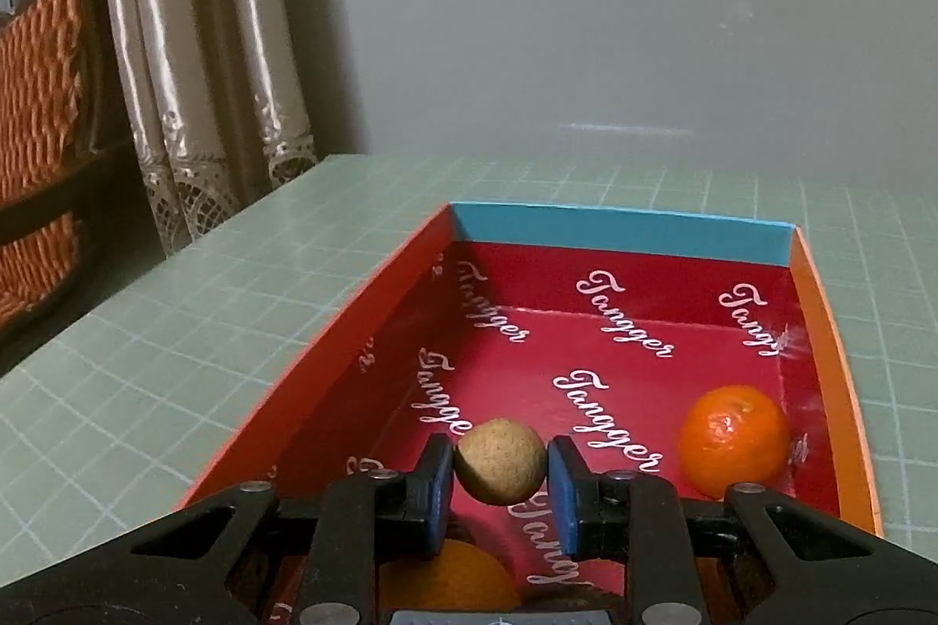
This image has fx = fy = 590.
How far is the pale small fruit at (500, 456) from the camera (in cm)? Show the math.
Physical size ≈ 2.2 cm
Opposite edges: (500, 418), (500, 505)
Size in the image = 505 − 418 = 87 px
Distance = focal length × physical size / size in the image = 590 × 2.2 / 87 = 14.9 cm
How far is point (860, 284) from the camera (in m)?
0.304
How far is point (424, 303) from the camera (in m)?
0.271
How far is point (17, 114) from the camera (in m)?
0.725
